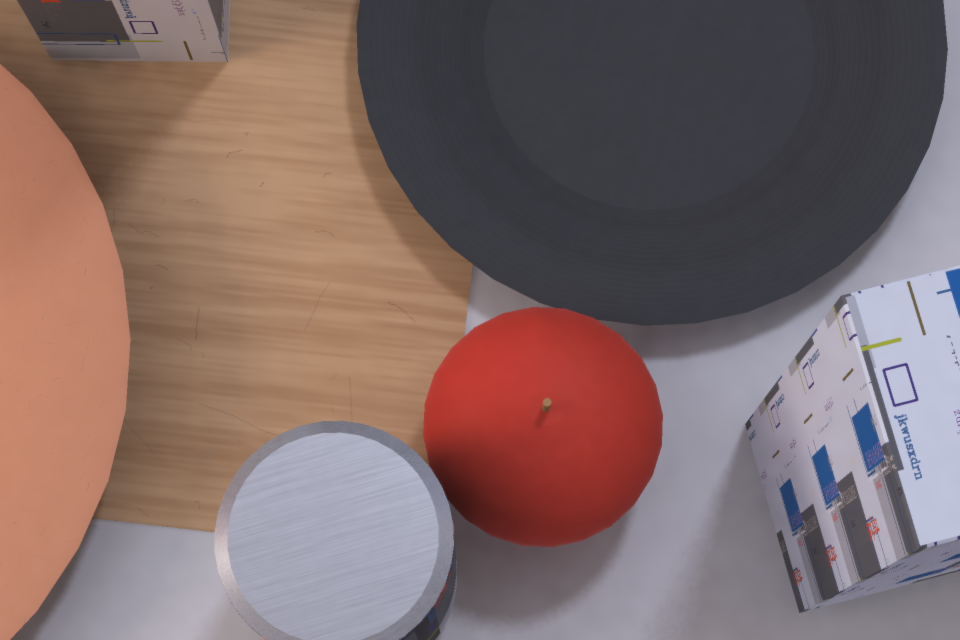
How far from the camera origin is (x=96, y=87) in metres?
0.754

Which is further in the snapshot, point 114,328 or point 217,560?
point 114,328

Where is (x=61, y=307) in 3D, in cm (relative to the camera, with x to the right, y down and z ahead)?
(-13.8, -0.4, 72.2)

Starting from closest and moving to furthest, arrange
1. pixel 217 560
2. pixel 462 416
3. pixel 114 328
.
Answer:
1. pixel 217 560
2. pixel 462 416
3. pixel 114 328

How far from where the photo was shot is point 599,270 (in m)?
0.728

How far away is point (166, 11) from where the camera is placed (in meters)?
0.707

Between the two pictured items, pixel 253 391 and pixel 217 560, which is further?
pixel 253 391

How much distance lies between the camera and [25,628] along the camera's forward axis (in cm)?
71.7

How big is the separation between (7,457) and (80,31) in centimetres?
14.3

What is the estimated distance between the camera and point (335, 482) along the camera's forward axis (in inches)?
23.76

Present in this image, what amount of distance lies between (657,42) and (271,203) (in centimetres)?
14.4

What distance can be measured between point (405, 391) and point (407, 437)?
0.016 m

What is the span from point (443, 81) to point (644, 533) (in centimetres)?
16.7

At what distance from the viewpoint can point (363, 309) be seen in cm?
73.8

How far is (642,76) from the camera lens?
0.752 meters

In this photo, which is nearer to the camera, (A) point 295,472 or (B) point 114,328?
(A) point 295,472

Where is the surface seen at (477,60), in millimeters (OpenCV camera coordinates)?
(-1, -89, 752)

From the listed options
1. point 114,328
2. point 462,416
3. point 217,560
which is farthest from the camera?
point 114,328

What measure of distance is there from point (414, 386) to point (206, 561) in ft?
0.294

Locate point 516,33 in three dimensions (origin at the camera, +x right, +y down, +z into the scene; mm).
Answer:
(13, -99, 755)

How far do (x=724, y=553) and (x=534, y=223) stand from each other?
0.414 feet

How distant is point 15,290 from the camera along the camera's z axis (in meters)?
0.729

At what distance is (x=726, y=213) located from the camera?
0.738m
